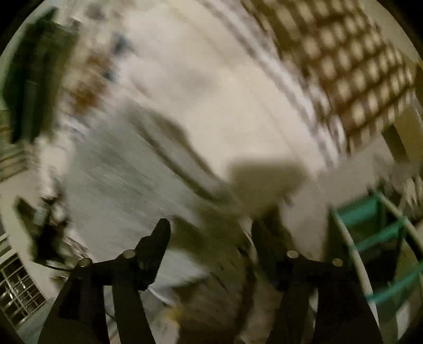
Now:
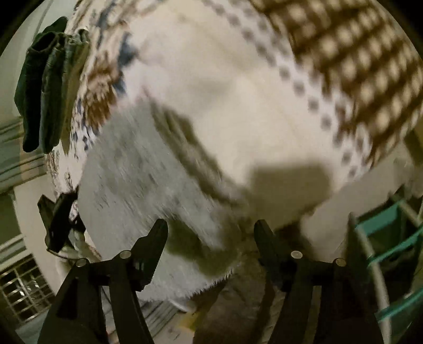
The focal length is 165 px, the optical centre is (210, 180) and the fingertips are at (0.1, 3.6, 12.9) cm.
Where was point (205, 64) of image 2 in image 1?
[196, 58]
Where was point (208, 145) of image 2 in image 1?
[194, 140]
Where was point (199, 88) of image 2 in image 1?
[189, 80]
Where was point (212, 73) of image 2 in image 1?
[201, 67]
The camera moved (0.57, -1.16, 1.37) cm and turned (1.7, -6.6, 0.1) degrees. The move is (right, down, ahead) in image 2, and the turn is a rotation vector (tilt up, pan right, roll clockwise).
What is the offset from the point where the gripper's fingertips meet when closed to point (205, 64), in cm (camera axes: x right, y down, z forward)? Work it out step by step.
Same point in image 1: (196, 58)
Lens distortion: too large to triangulate
Depth by eye ~ 13.7 cm
Right of the camera ~ -0.5 cm
Down from the camera ~ -11.9 cm
Offset = (right, down, depth) - fingertips = (-0.5, -11.9, 13.7) - (0.1, 3.6, 12.9) = (-0.6, -15.5, 0.8) cm
Would closing now pinch that exact spot? no
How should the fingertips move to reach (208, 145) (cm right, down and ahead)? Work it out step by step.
Same point in image 1: (194, 140)
Lens distortion: small
With the camera's turn undone = (194, 140) rotated by (-1.7, 6.6, -0.1) degrees = (213, 145)
Shift in x = 213 - 208 = 5 px, too small to triangulate
Depth by eye ~ 18.1 cm
Right of the camera = (x - centre x) * depth / focal length = (208 - 210) * 18.1 / 165 = -0.2 cm
Down from the camera = (y - centre y) * depth / focal length = (145 - 180) * 18.1 / 165 = -3.8 cm
Offset = (right, down, depth) - fingertips = (-0.2, -3.8, 18.1) - (0.1, 3.6, 12.9) = (-0.3, -7.4, 5.2) cm
Would closing now pinch that exact spot? no
